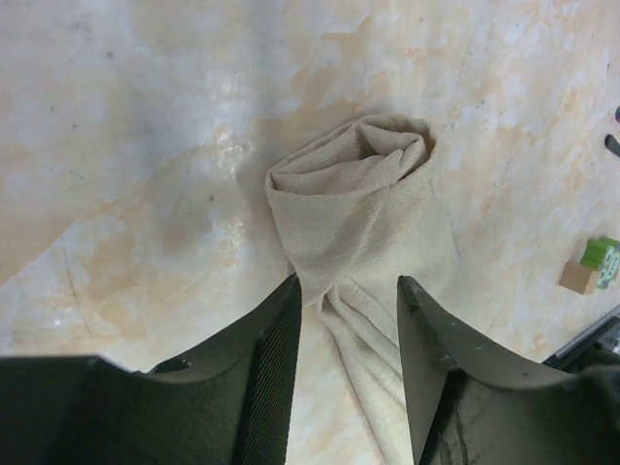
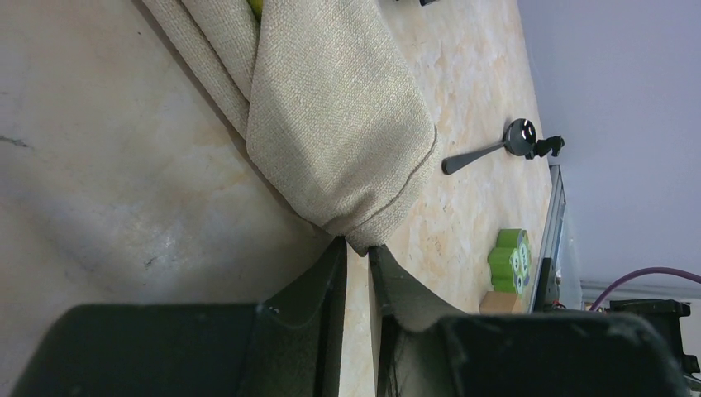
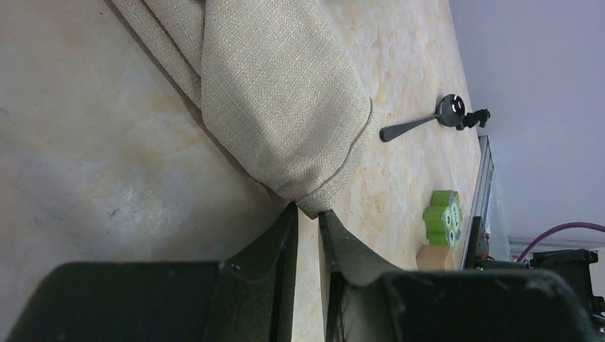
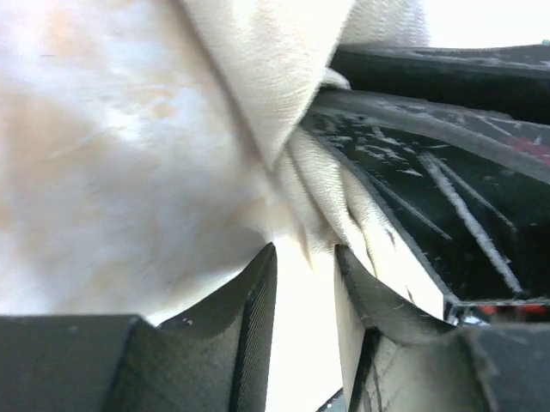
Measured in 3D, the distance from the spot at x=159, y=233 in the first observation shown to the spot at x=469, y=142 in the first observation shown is 18.1 centimetres.
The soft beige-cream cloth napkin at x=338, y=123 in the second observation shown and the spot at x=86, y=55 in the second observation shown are 7.2 centimetres apart.
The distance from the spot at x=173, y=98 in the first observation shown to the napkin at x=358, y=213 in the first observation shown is 7.9 centimetres.
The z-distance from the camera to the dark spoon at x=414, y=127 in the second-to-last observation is 29.1 centimetres.
